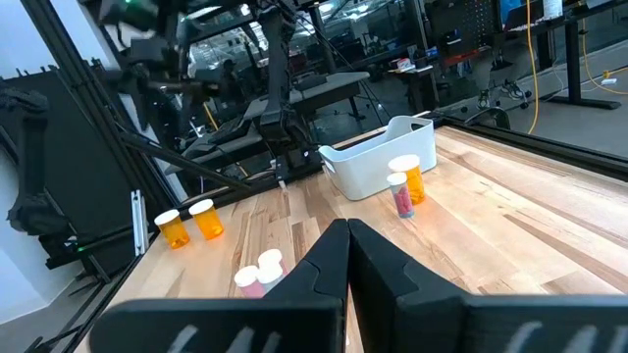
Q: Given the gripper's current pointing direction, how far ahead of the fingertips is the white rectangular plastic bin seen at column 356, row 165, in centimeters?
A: To be level with the white rectangular plastic bin seen at column 356, row 165, the gripper must still advance 39.7 cm.
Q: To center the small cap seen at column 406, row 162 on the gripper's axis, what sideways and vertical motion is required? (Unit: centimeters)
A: In the tool frame, pointing the fingers straight at the small cap seen at column 406, row 162 calls for a shift of 11.9 cm right and 9.3 cm down.
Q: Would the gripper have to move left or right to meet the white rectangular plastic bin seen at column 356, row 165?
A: With the gripper as reference, the white rectangular plastic bin seen at column 356, row 165 sits to the right.
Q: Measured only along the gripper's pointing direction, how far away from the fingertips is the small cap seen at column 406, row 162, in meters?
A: Measured along the approach axis, the fingertips are short of the small cap seen at column 406, row 162 by 0.365 m.
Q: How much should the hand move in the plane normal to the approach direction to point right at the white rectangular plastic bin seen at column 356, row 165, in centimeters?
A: The sideways and vertical offset from the gripper's axis to the white rectangular plastic bin seen at column 356, row 165 is 4.7 cm right and 10.8 cm down.
